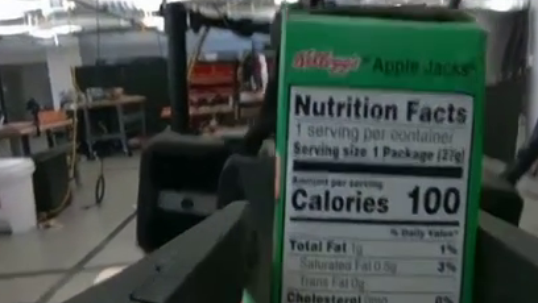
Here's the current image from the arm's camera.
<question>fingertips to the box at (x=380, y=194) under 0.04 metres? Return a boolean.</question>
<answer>true</answer>
